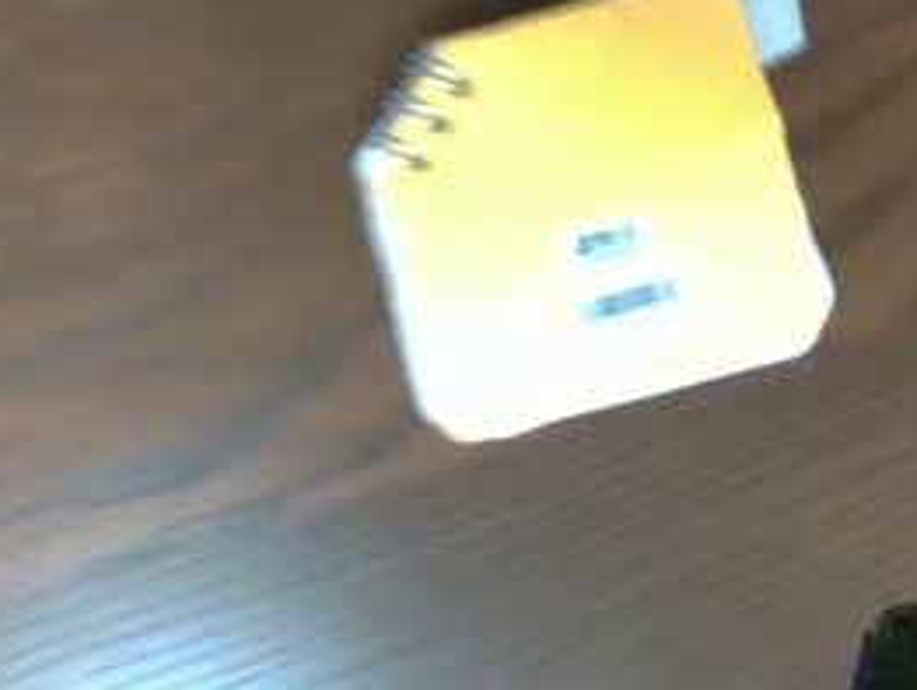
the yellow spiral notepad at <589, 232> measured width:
8.3 cm
